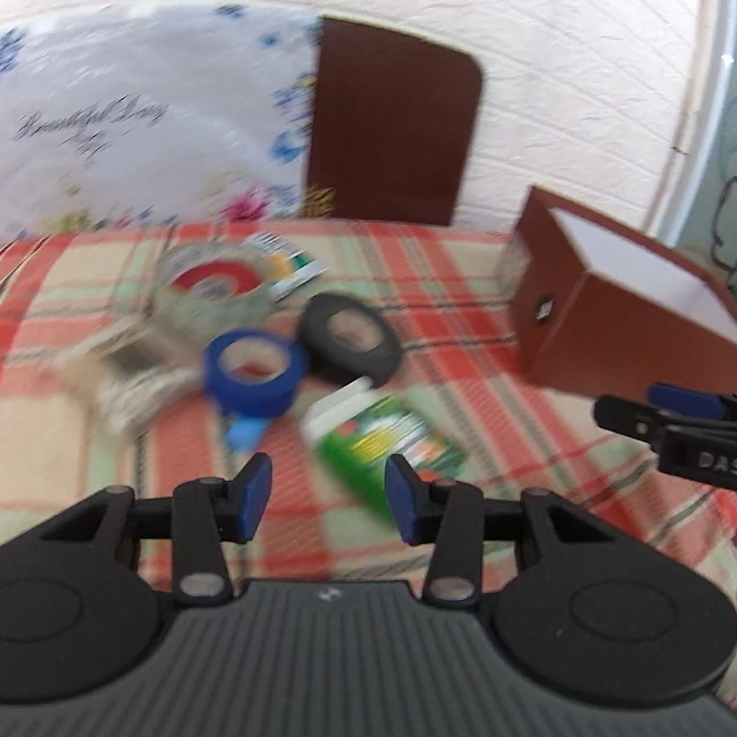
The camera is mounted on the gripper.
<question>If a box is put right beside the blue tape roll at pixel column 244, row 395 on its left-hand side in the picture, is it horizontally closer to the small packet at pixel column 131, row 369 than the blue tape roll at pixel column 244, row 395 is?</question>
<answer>yes</answer>
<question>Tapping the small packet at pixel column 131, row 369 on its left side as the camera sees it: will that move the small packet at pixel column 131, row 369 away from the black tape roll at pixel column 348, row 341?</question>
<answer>no</answer>
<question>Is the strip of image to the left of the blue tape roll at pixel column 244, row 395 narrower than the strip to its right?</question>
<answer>yes</answer>
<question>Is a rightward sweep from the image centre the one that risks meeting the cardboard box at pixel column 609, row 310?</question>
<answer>yes</answer>
